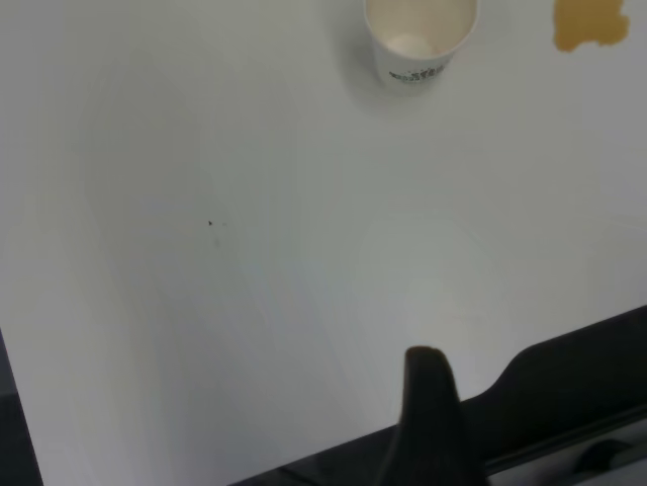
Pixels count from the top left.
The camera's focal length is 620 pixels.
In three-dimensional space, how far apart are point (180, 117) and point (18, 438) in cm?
105.4 cm
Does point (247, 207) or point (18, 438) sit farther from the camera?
Point (18, 438)
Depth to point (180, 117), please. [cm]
60.5 cm
